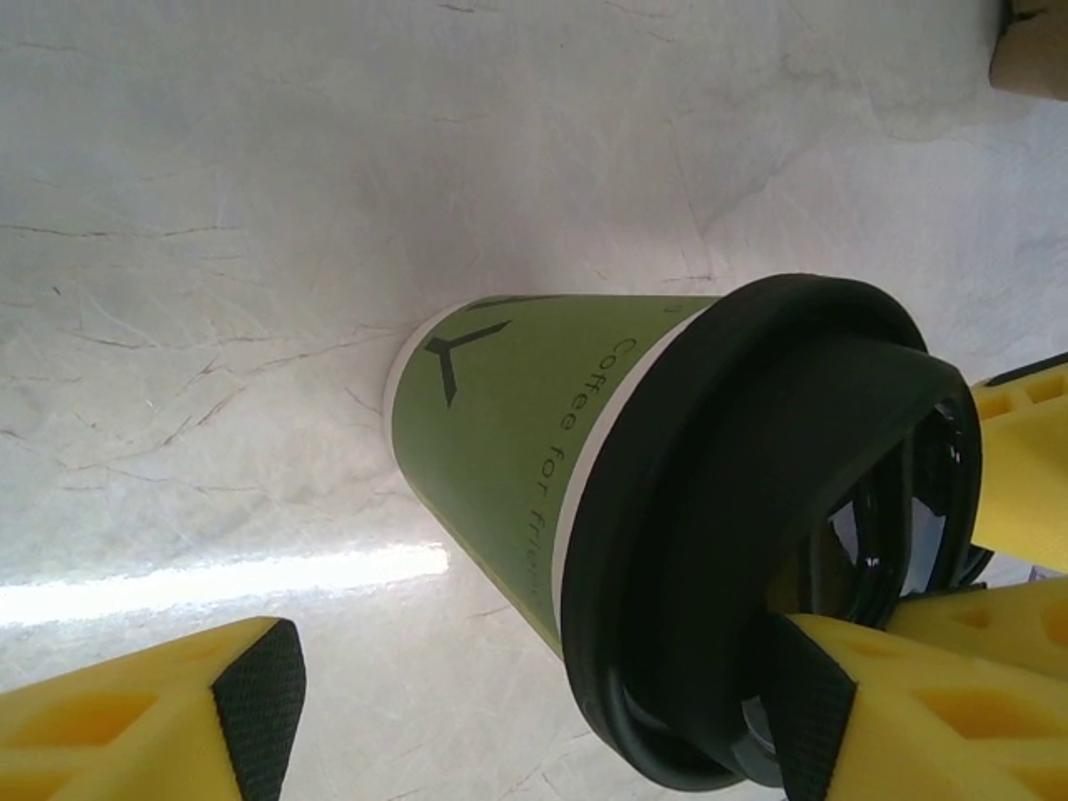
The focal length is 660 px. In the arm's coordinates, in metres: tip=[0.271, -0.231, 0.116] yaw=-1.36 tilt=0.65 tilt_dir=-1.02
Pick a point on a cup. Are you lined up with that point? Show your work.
Cup: at (501, 451)
Spot straight below the gripper: (530, 650)
Gap right in the image ~ 0.012 m (measured parallel to the ground, though from here the point appears left of the landing spot)
Gap up in the image ~ 0.021 m
Image right, in the arm's axes = (cos(yaw), sin(yaw)) = (cos(-1.36), sin(-1.36)) = (0.209, -0.978)
Image up, in the arm's axes = (-sin(yaw), cos(yaw)) = (0.978, 0.209)
Move = gap right * image right + gap up * image up = 0.012 * (0.209, -0.978) + 0.021 * (0.978, 0.209) = (0.023, -0.007) m
Goal = tip + move = (0.271, -0.231) + (0.023, -0.007) = (0.294, -0.238) m
Length of the move = sqrt(0.023**2 + (-0.007)**2) = 0.024 m
Lined up (within 0.02 m)? 0.024 >= 0.02, so no
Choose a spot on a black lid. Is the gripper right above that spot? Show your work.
Black lid: at (751, 501)
Spot straight below the gripper: (530, 650)
Gap right in the image ~ 0.018 m
Gap up in the image ~ 0.026 m
Image right, in the arm's axes = (cos(yaw), sin(yaw)) = (cos(-1.36), sin(-1.36)) = (0.209, -0.978)
Image up, in the arm's axes = (-sin(yaw), cos(yaw)) = (0.978, 0.209)
Move = gap right * image right + gap up * image up = 0.018 * (0.209, -0.978) + 0.026 * (0.978, 0.209) = (0.029, -0.012) m
Goal = tip + move = (0.271, -0.231) + (0.029, -0.012) = (0.300, -0.243) m
Length of the move = sqrt(0.029**2 + (-0.012)**2) = 0.031 m
Lined up (within 0.02 m)? 0.031 >= 0.02, so no
